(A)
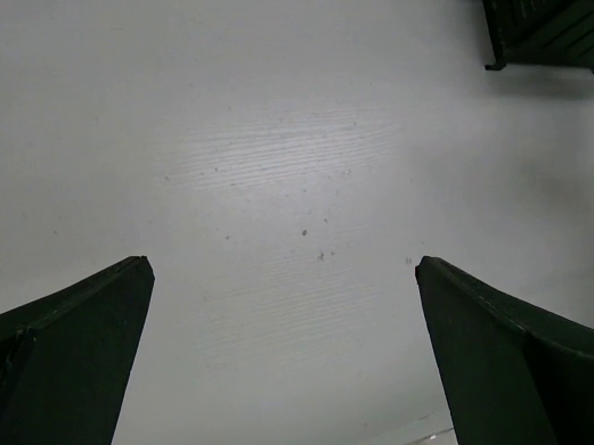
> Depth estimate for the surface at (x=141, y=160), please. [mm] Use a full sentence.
The distance between the lens and the surface at (x=141, y=160) is 387 millimetres.
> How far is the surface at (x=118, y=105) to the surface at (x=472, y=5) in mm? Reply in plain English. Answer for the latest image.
Straight-line distance, the surface at (x=118, y=105) to the surface at (x=472, y=5): 424 millimetres.
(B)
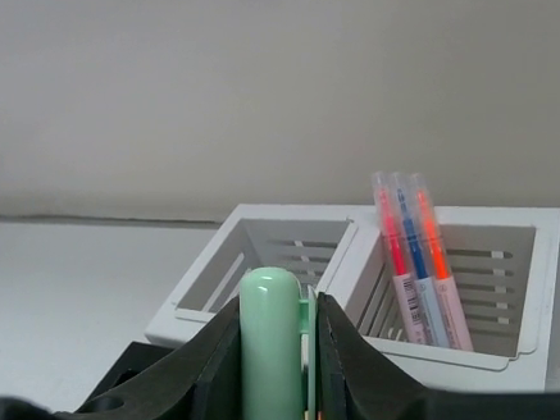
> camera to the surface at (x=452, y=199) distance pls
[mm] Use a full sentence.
Relative to the camera, the surface at (x=452, y=199) sits at a depth of 444 millimetres.
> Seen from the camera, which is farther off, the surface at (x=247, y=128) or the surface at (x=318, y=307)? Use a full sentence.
Of the surface at (x=247, y=128) and the surface at (x=318, y=307), the one with the larger depth is the surface at (x=247, y=128).
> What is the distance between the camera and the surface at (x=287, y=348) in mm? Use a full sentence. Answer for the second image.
Relative to the camera, the surface at (x=287, y=348) sits at a depth of 114 millimetres.
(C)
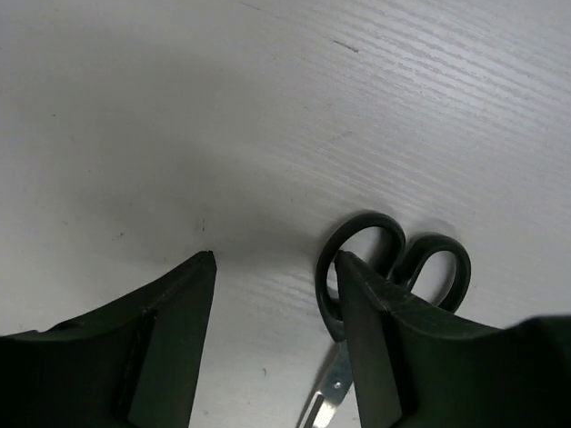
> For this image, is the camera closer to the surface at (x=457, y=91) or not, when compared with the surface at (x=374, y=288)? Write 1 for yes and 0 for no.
0
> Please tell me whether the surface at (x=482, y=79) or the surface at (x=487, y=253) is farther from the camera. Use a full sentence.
Comparing how far the surface at (x=482, y=79) and the surface at (x=487, y=253) are from the camera, the farther is the surface at (x=487, y=253).
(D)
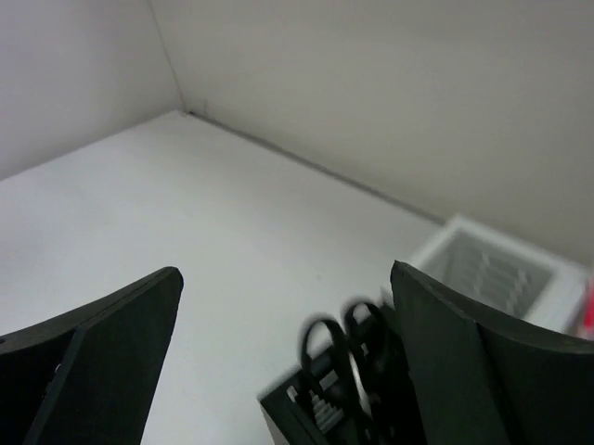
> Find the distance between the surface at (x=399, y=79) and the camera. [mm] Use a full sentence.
The estimated depth of the surface at (x=399, y=79) from the camera is 460 millimetres.
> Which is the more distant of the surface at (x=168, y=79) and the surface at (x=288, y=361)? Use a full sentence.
Seen from the camera, of the surface at (x=168, y=79) and the surface at (x=288, y=361) the further one is the surface at (x=168, y=79).
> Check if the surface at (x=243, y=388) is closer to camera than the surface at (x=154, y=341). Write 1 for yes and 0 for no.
0
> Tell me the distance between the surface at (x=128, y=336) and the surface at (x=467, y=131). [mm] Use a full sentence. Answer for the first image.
The estimated distance from the surface at (x=467, y=131) to the surface at (x=128, y=336) is 449 millimetres.
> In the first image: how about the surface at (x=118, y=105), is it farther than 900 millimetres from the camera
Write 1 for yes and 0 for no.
0
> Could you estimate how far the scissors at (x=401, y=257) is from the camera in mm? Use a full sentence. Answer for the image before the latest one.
Looking through the camera, the scissors at (x=401, y=257) are about 147 millimetres away.
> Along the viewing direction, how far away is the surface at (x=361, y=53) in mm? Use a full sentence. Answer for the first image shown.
Measured from the camera, the surface at (x=361, y=53) is 470 millimetres away.
